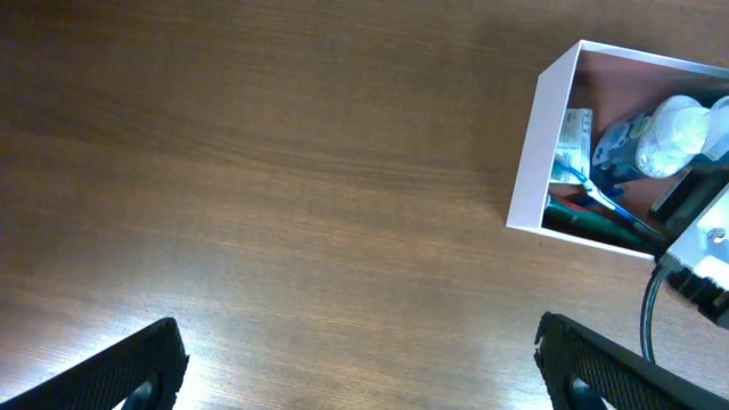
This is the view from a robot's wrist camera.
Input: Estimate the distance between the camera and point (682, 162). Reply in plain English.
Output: The camera's distance to point (682, 162) comes out to 32.6 centimetres.
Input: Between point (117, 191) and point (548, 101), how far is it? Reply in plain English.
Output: Point (548, 101) and point (117, 191) sit about 52.8 centimetres from each other.
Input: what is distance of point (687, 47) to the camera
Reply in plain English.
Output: The distance from the camera to point (687, 47) is 44.4 centimetres.
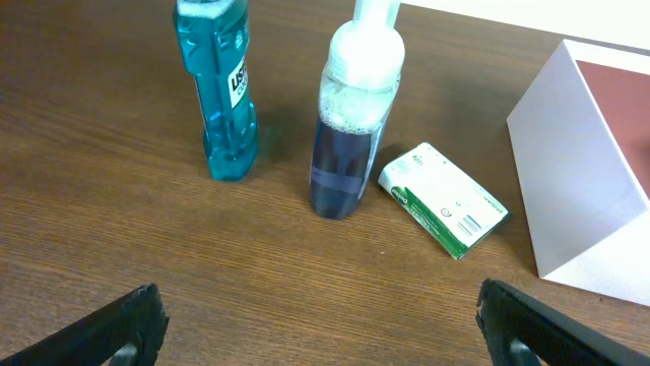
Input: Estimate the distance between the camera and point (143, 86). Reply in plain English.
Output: The camera's distance to point (143, 86) comes out to 32.8 centimetres.
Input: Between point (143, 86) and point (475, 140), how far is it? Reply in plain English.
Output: Point (475, 140) and point (143, 86) sit about 34.0 centimetres from each other.
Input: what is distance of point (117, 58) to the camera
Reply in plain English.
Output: The distance from the camera to point (117, 58) is 35.3 centimetres.
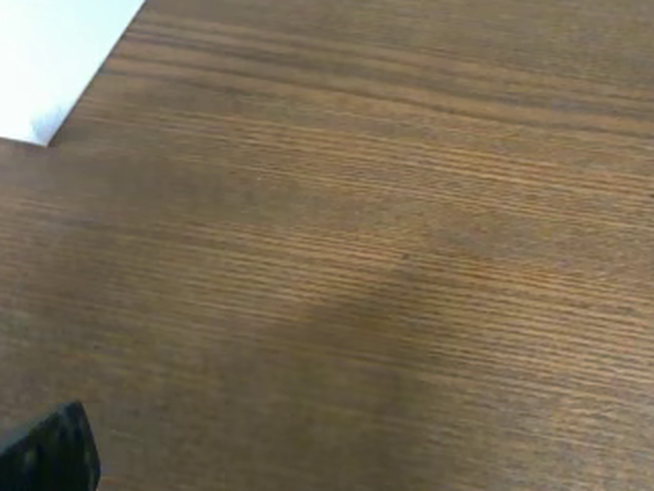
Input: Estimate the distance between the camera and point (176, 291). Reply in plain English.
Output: The camera's distance to point (176, 291) comes out to 22.5 centimetres.
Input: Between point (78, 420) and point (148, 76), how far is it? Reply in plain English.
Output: Point (148, 76) and point (78, 420) sit about 20.2 centimetres from each other.
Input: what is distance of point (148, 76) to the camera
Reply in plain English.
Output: The distance from the camera to point (148, 76) is 27.5 centimetres.
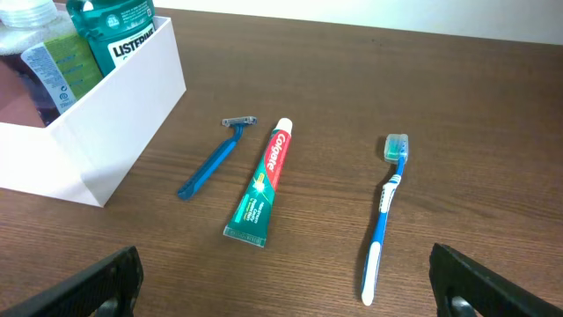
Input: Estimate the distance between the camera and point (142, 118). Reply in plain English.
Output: The camera's distance to point (142, 118) comes out to 28.9 centimetres.
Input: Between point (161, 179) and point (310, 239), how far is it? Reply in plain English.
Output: Point (310, 239) and point (161, 179) sit about 15.5 centimetres from each other.
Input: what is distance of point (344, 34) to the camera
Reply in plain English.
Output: The distance from the camera to point (344, 34) is 52.1 centimetres.
